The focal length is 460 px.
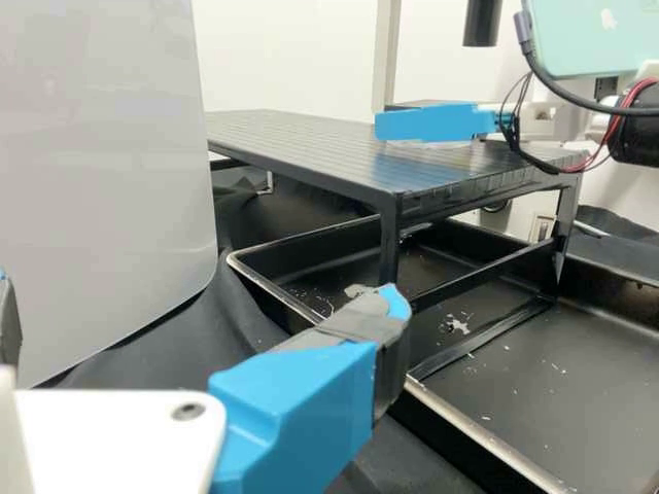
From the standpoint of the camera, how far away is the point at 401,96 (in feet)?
3.172

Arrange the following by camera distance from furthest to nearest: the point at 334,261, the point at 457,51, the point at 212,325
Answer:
the point at 457,51
the point at 334,261
the point at 212,325

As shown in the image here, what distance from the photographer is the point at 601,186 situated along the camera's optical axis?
0.735 m

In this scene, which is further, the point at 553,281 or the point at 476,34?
the point at 476,34

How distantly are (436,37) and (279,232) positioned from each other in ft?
1.682

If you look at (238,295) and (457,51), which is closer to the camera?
(238,295)

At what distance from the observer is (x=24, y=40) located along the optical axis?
0.287 meters

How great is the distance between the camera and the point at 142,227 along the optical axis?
38.6cm

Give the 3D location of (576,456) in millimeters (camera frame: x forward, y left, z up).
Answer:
(289, -154, -129)

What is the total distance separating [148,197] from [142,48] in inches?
4.49

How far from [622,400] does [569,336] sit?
8.2 cm

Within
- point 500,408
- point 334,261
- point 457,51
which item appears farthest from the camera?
point 457,51

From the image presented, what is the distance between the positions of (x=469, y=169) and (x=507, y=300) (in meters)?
0.188

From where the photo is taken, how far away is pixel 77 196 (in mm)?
334

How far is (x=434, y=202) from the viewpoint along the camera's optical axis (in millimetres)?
295

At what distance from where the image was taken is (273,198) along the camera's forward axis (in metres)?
0.825

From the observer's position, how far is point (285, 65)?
44.93 inches

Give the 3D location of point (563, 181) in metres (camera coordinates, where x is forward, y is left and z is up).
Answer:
(0.404, -0.205, 0.058)

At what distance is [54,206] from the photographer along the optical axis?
12.65 inches

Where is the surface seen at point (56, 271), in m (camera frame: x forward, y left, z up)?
(0.331, 0.192, -0.016)

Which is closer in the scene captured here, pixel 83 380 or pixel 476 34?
pixel 83 380

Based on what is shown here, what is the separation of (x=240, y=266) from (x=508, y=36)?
2.081ft

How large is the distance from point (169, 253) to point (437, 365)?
25.0 cm
